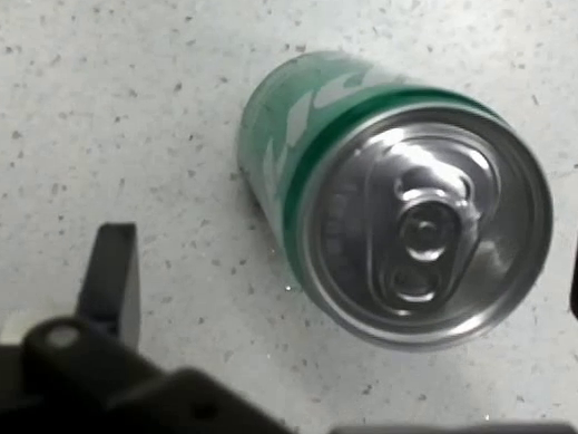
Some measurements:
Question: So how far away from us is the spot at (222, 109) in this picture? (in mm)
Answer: 274 millimeters.

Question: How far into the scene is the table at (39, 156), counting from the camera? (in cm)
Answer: 26.5 centimeters.

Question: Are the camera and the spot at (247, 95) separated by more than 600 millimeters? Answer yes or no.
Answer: No.

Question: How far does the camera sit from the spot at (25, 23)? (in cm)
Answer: 25.2 centimeters.

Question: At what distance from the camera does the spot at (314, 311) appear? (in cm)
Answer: 30.2 centimeters.

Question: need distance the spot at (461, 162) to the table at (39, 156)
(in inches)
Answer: 5.7 inches.

